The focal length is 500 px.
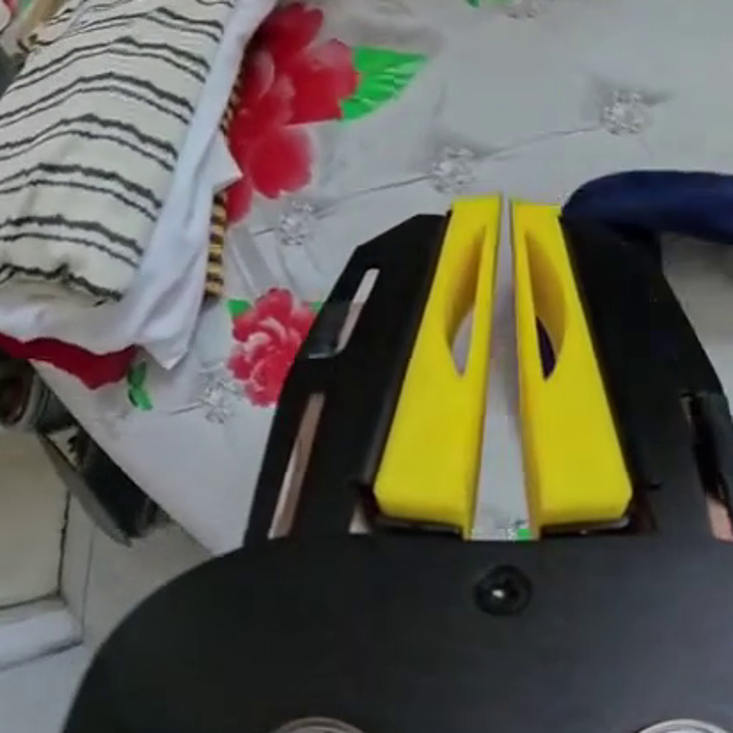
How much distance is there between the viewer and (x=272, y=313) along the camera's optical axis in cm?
36.8

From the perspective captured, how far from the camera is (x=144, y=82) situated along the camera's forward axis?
0.27 m

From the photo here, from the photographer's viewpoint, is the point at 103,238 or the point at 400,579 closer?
the point at 400,579

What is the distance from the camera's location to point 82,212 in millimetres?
272

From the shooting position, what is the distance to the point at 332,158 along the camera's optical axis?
347mm

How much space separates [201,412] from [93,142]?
0.680 ft

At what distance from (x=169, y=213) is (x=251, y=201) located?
93 mm

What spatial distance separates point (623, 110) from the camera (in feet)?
0.85

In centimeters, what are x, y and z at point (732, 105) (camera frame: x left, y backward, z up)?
(-23.2, -22.9, 15.7)

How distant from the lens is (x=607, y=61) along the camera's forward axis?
0.26 metres

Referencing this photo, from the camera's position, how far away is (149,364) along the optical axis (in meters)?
0.42

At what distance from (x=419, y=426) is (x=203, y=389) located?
0.34 m

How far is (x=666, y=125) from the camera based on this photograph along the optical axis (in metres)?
0.25

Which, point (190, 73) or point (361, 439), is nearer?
point (361, 439)

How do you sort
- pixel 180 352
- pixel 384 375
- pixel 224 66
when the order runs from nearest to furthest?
pixel 384 375, pixel 224 66, pixel 180 352

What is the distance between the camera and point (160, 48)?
0.27m

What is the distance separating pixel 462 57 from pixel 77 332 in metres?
0.33

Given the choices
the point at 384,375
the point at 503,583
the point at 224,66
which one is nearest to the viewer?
the point at 503,583

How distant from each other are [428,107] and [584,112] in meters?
0.11

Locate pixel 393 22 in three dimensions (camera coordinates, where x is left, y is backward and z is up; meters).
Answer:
(-0.008, -0.328, 0.262)

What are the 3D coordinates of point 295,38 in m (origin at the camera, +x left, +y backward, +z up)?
(0.075, -0.365, 0.266)

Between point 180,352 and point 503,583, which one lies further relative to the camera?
point 180,352

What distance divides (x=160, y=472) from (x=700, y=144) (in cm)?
47.7
